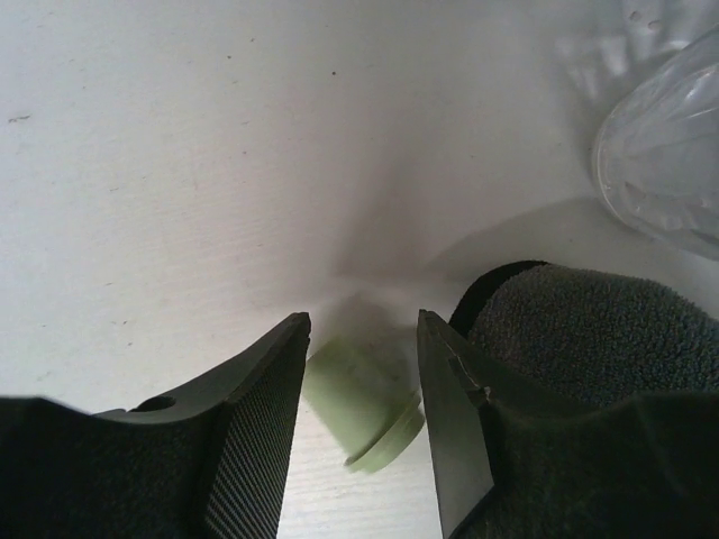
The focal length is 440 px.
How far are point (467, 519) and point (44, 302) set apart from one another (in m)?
0.183

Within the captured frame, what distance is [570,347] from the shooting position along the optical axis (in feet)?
0.429

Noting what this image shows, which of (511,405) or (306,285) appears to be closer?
(511,405)

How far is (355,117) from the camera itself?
6.38 inches

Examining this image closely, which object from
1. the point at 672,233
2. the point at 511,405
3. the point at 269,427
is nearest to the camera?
the point at 511,405

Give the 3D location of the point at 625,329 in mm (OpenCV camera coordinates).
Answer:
(74, 16, 124)

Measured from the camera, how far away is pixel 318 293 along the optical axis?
172 millimetres

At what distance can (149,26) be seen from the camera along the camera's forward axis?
0.531 ft

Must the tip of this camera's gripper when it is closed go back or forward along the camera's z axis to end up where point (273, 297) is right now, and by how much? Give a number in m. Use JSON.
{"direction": "forward", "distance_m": 0.024}

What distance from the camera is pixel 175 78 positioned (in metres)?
0.164

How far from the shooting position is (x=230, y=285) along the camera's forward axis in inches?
6.81

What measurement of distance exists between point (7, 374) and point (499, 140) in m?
0.221

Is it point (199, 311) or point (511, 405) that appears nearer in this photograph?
point (511, 405)

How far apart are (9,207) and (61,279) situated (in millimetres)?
35

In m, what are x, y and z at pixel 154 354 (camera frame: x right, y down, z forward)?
(-0.085, 0.033, 0.179)

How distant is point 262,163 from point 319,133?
0.024m

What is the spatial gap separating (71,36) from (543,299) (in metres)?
0.194

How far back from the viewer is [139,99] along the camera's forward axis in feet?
0.543

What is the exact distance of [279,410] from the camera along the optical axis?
10.7 cm

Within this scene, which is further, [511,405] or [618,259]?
[618,259]

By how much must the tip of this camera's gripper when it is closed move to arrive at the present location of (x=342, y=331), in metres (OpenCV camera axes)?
(-0.002, 0.005, 0.024)

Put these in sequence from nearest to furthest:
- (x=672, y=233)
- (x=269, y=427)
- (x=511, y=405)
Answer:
(x=511, y=405) → (x=269, y=427) → (x=672, y=233)

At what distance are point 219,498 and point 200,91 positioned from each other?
0.146 m

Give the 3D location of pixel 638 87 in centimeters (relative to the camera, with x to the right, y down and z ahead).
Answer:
(9.6, -6.5, 15.2)

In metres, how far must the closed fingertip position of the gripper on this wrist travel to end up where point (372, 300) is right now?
0.025

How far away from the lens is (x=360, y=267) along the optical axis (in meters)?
0.170

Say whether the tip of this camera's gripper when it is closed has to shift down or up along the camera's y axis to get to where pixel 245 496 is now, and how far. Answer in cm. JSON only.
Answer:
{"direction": "down", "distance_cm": 2.3}
